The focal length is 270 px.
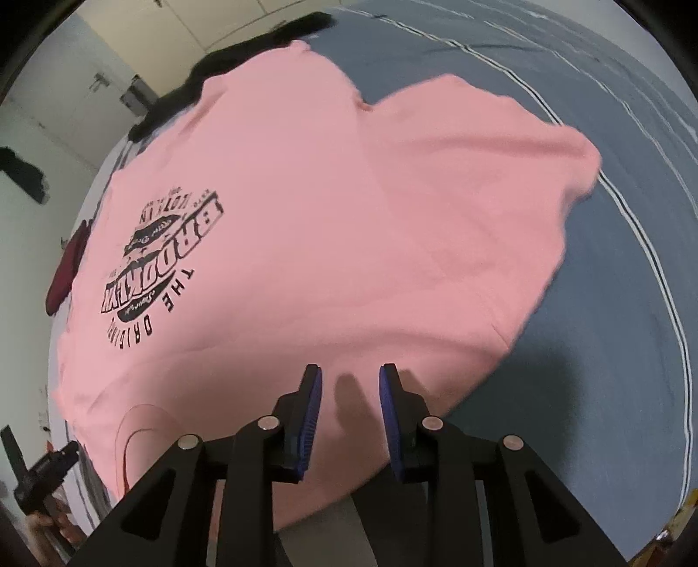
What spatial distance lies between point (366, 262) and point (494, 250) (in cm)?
7.7

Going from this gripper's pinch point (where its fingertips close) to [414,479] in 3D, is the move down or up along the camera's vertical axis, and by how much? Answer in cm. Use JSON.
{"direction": "down", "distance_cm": 1.9}

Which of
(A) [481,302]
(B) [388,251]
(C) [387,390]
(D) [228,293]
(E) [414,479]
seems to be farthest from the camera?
(D) [228,293]

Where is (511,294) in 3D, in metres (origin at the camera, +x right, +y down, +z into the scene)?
(0.090, -0.004, 0.126)

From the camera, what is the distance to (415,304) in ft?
0.464

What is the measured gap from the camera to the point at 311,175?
0.192 metres

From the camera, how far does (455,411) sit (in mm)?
119

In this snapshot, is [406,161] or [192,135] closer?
[406,161]

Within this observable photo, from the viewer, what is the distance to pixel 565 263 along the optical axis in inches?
4.71

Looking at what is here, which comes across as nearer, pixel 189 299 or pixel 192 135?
pixel 189 299

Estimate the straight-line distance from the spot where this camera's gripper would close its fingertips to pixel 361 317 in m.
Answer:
0.034

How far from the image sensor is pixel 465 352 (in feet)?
0.414

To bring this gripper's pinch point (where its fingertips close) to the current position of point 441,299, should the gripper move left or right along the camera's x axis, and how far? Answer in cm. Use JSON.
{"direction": "right", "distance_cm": 5.0}

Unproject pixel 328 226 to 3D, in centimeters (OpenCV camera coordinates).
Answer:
(-1.1, -4.9, 17.3)

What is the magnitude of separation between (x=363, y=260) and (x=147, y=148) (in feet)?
2.117

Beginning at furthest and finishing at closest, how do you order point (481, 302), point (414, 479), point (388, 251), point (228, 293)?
point (228, 293)
point (388, 251)
point (481, 302)
point (414, 479)

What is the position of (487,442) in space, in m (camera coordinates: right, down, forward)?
(0.048, 0.048, 0.073)

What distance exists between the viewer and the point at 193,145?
0.998ft

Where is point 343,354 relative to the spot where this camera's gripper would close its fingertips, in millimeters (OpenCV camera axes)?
(-2, -7, 17)

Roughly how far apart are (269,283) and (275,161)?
0.396 ft

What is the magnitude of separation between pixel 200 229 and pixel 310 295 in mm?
141

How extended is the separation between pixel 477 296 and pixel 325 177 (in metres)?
0.136

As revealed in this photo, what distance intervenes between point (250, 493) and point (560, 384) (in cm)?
14.8

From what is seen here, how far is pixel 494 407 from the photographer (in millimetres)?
114

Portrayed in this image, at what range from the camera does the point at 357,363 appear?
142 mm

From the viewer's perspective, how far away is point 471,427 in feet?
0.375

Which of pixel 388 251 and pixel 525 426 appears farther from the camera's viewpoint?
pixel 388 251
